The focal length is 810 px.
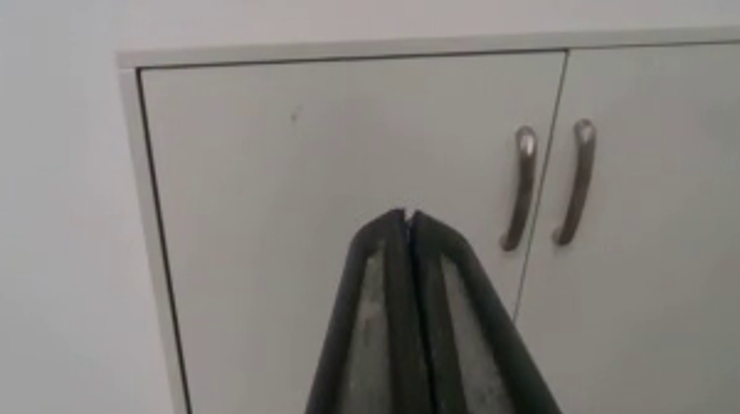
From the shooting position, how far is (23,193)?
0.748 meters

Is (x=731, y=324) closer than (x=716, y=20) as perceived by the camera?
No

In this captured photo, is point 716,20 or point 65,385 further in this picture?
point 65,385

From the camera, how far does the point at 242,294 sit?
1.644 ft

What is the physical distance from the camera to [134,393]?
920 millimetres

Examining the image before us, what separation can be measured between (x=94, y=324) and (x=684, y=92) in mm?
632

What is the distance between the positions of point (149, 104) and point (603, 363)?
1.300 ft

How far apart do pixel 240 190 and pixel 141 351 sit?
19.15 inches

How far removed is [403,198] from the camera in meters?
0.489

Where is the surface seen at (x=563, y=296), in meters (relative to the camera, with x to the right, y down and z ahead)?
(0.135, 0.064, 0.569)

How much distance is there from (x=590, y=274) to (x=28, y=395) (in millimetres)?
659

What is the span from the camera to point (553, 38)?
45.4cm

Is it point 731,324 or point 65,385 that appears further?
point 65,385

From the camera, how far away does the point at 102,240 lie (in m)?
0.793

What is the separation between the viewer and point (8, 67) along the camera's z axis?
683mm

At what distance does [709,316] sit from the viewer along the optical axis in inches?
24.01

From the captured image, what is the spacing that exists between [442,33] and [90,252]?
1.638 feet

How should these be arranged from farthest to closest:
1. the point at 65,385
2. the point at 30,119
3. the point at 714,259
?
the point at 65,385 > the point at 30,119 > the point at 714,259

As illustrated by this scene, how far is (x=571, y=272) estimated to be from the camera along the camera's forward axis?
556mm

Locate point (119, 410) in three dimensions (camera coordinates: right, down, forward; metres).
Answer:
(-0.299, 0.243, 0.931)

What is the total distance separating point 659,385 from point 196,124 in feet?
1.426

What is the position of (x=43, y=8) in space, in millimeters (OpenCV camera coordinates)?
(-268, -161, 662)

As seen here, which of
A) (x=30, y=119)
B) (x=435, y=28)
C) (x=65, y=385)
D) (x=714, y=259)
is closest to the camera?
(x=435, y=28)
